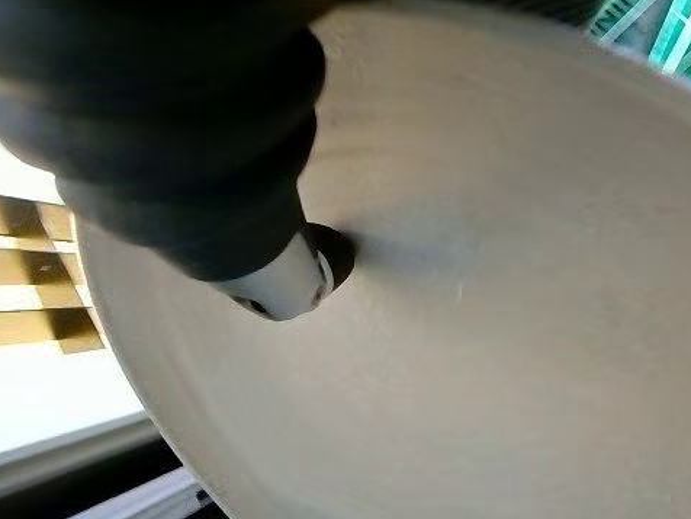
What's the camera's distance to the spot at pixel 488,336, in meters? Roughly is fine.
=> 0.11 meters
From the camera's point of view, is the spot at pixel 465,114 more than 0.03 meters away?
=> Yes
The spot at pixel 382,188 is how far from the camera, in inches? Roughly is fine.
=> 4 inches
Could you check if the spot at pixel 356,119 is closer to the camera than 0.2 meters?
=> Yes
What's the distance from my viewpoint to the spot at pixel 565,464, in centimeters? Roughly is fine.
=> 11 centimeters
